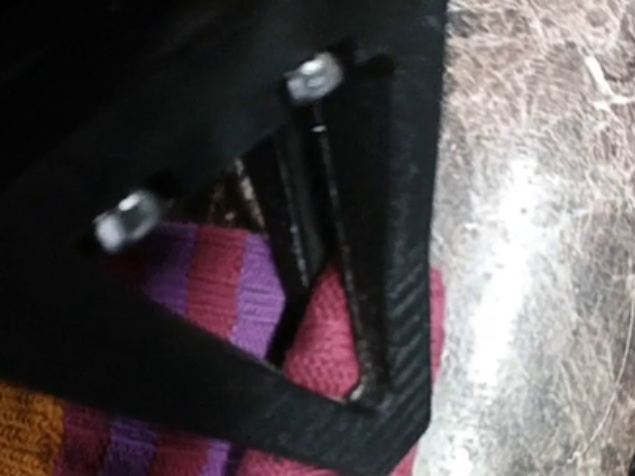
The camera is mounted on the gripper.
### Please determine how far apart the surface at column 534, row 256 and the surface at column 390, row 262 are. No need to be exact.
2 inches

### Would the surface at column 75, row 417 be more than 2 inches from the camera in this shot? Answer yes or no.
yes

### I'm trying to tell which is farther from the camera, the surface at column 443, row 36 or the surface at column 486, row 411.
the surface at column 486, row 411

